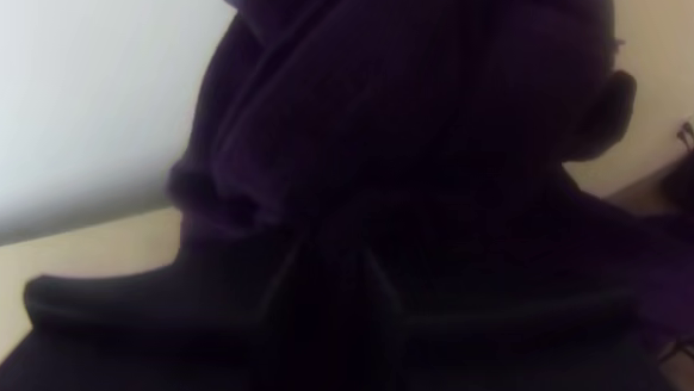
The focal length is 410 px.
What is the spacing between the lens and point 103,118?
40.0cm

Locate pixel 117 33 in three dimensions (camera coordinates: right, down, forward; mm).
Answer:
(-221, -146, 324)

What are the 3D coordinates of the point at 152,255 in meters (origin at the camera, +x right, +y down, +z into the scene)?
(-0.183, 0.064, 0.358)

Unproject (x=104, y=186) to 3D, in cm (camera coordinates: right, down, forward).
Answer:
(-32.7, 0.0, 48.7)

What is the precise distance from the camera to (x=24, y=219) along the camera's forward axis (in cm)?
50.5

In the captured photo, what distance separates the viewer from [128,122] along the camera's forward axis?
41.4cm

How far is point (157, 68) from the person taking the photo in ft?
1.212

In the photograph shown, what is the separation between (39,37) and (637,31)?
0.734 m

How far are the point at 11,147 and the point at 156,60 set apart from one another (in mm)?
254

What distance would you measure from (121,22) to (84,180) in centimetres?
25.4

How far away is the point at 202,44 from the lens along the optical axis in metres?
0.363

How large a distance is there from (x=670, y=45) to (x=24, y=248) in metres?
0.904

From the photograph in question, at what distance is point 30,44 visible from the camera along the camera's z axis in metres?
0.299

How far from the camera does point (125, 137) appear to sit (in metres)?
0.431

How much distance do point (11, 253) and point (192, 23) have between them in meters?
0.361

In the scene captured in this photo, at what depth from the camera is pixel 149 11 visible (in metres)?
0.317

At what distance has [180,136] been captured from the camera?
45.2 cm
